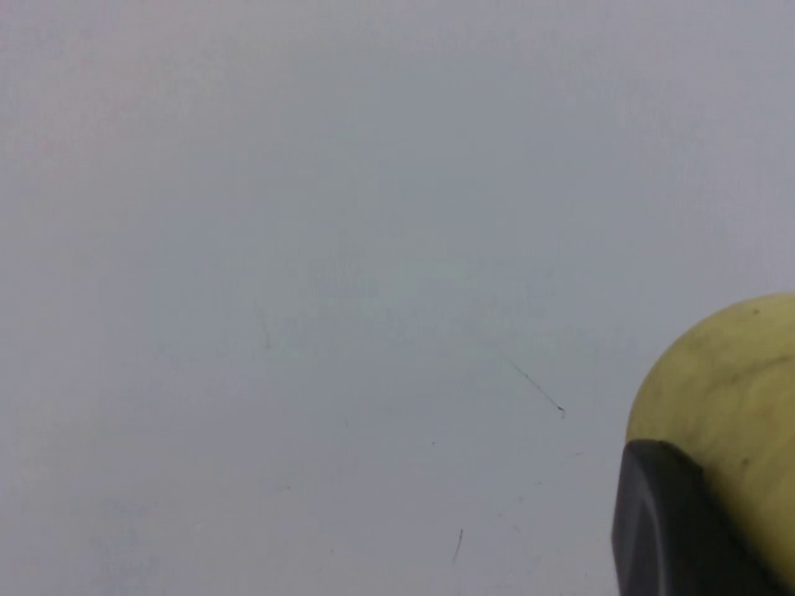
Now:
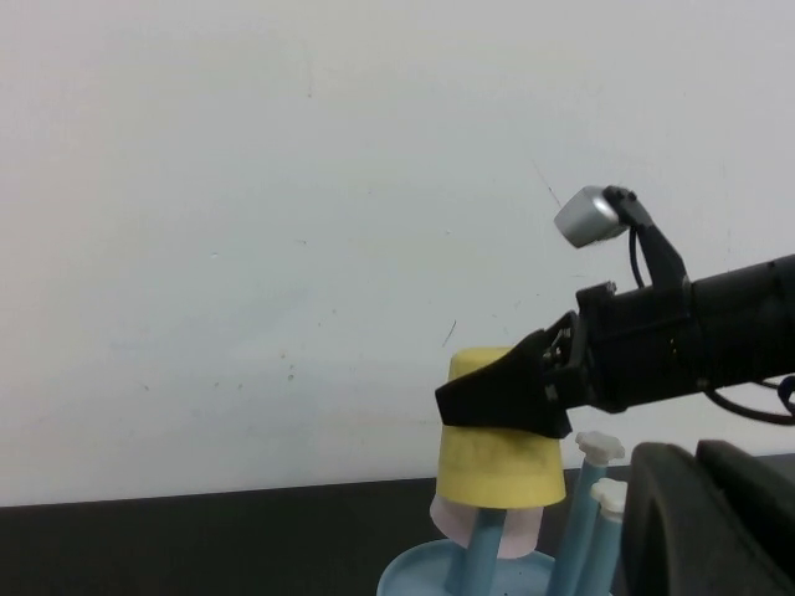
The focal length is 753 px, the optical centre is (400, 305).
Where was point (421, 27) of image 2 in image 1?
[359, 263]
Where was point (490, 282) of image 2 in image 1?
[479, 489]
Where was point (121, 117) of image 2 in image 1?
[72, 416]
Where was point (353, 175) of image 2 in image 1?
[317, 416]
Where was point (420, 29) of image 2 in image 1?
[358, 265]
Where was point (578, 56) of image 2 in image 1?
[516, 254]
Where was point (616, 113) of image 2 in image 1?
[567, 297]
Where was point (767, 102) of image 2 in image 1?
[712, 253]
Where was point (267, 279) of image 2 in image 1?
[246, 542]
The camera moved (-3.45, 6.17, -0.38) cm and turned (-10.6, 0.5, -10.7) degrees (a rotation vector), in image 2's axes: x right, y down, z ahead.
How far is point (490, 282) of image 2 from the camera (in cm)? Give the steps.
In image 1: (479, 489)
Lens distortion: small
Without the rotation = (479, 489) rotated by (10.6, -0.5, 10.7) degrees = (448, 357)
Disparity in y = 357 - 282 = 75 px
Pixels from centre = 357 - 305 = 52 px
Depth = (focal length * move down - pixels from centre * move ahead) / disparity = (753 * 6.17 - 52 * (-0.38)) / 75 = (4646.01 - (-19.76)) / 75 = 4665.77 / 75 = 62.2 cm
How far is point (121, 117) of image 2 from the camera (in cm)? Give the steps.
In image 1: (72, 416)
Lens distortion: small
Without the rotation = (72, 416) rotated by (10.6, -0.5, 10.7) degrees = (63, 213)
Disparity in y = 213 - 117 = 96 px
Pixels from centre = 213 - 305 = -92 px
Depth = (focal length * move down - pixels from centre * move ahead) / disparity = (753 * 6.17 - (-92) * (-0.38)) / 96 = (4646.01 - 34.96) / 96 = 4611.05 / 96 = 48.0 cm
